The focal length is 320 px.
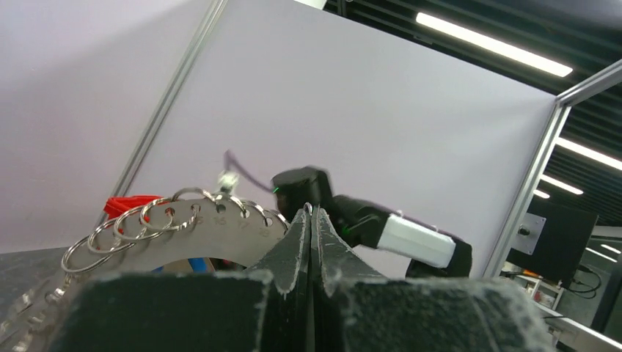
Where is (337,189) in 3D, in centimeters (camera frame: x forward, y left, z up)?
(87.6, -6.0, -3.5)

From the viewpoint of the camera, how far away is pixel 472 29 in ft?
7.521

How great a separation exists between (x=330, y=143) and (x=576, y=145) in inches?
130.60

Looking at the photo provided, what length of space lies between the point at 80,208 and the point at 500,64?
2.889 m

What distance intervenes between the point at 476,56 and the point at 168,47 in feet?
8.094

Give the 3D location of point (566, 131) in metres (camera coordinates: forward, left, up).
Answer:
(3.015, -2.404, 0.435)

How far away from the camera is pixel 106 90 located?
2.538 feet

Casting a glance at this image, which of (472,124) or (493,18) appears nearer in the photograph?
(472,124)

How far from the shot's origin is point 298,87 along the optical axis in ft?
3.023

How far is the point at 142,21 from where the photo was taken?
80.2 cm

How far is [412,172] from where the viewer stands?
33.76 inches

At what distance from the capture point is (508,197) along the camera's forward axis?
82.2 cm

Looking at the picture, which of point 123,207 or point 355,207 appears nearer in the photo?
point 355,207

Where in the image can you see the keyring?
(183, 226)

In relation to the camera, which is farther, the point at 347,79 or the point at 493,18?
the point at 493,18

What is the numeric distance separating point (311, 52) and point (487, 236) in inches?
27.54

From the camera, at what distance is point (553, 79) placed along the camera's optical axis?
7.943ft

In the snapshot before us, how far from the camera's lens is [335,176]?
2.890ft
